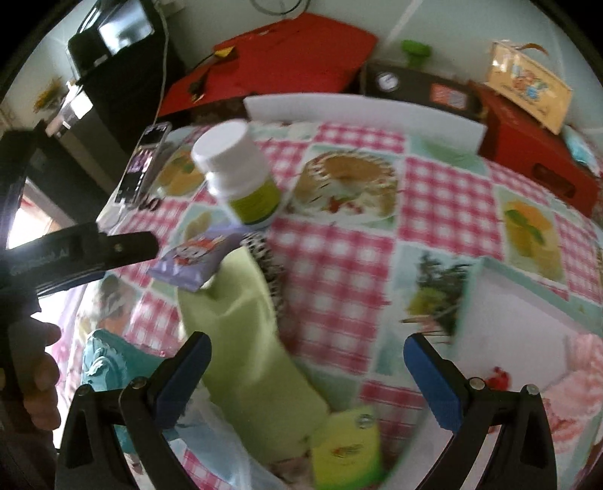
depth of the white bottle located at (241, 177): 16.6 cm
point (455, 342) camera distance: 14.4 cm
distance from the pale green cloth located at (253, 339) to the leopard-print scrunchie located at (270, 260): 5.7 cm
deeper of point (389, 95) and the checked tablecloth located at (339, 264): point (389, 95)
camera depth of the pale green cloth located at (253, 339): 13.8 cm
the yellow-green packet located at (347, 449) → point (255, 82) length: 48.4 cm
the yellow-green packet located at (347, 449) vs the leopard-print scrunchie located at (270, 260) nearer camera: the yellow-green packet
